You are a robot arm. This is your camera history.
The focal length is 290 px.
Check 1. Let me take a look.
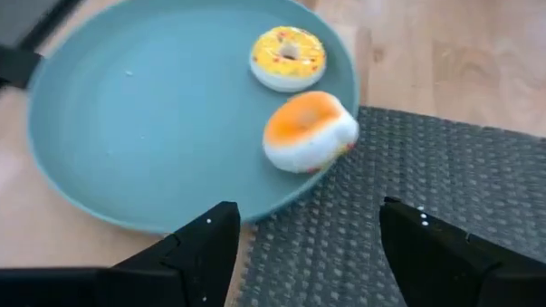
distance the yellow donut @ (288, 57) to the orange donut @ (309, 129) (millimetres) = 61
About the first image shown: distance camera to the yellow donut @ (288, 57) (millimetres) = 186
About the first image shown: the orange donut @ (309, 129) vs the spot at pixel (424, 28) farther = spot at pixel (424, 28)
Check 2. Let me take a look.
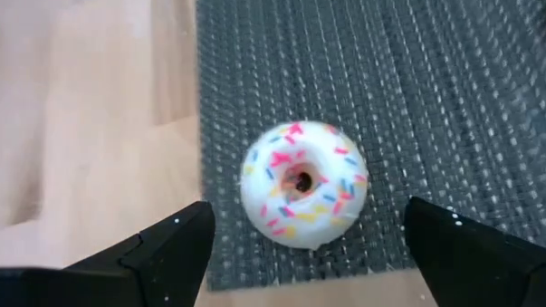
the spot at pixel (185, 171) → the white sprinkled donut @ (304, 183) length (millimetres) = 60
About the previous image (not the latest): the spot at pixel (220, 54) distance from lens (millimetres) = 205
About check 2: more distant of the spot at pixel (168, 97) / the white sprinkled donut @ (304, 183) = spot at pixel (168, 97)
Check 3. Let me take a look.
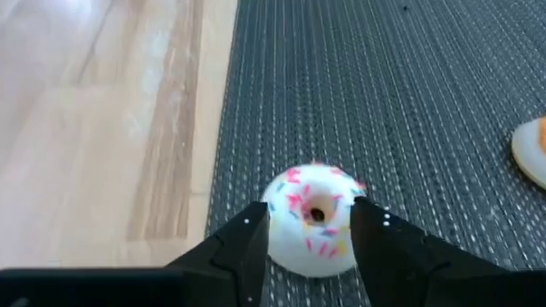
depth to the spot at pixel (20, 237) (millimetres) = 129
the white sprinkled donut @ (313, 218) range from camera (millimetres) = 123
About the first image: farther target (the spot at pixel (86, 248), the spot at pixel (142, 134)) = spot at pixel (142, 134)
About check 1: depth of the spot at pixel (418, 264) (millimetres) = 78
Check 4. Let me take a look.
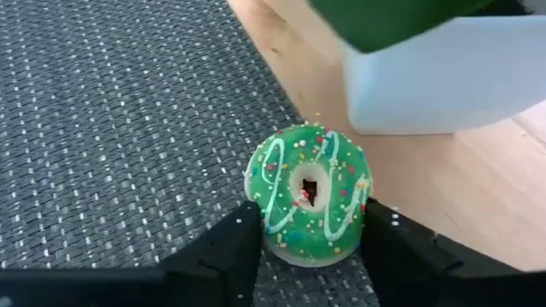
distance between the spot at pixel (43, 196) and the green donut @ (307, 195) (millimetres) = 106
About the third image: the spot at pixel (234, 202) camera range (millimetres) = 140
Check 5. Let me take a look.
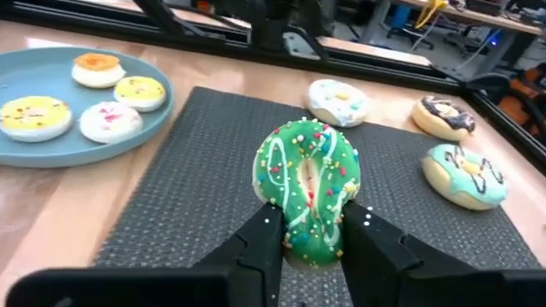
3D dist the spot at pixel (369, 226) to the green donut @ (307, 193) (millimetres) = 22
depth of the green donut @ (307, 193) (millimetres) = 92
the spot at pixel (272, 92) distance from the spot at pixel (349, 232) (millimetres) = 318
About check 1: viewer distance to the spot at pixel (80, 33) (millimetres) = 197
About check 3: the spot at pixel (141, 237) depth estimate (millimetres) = 130
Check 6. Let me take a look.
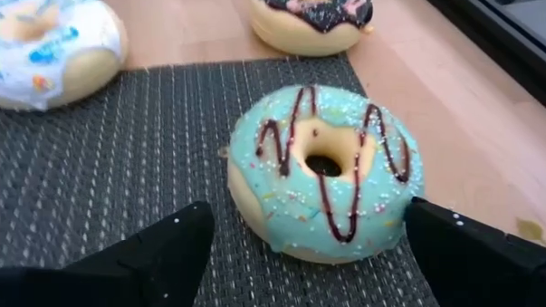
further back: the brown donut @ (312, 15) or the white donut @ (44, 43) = brown donut
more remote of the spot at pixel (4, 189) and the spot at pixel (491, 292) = spot at pixel (4, 189)
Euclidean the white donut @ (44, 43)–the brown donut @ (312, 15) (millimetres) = 137
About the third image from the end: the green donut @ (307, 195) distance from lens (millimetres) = 96
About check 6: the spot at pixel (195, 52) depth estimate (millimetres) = 185
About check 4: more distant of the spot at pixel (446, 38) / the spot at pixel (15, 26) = spot at pixel (15, 26)
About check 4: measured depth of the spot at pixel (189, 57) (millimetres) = 148
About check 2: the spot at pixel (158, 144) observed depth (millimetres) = 146
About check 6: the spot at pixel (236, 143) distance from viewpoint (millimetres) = 116
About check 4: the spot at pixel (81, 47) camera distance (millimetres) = 153
